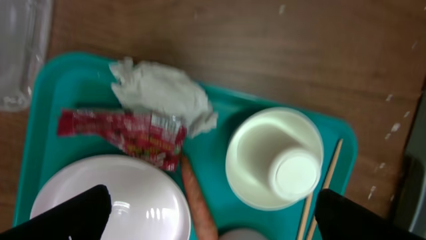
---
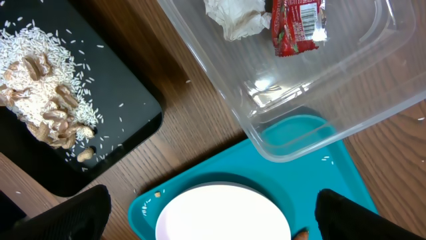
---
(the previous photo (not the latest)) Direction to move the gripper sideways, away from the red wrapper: right.
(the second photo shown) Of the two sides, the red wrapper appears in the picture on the right.
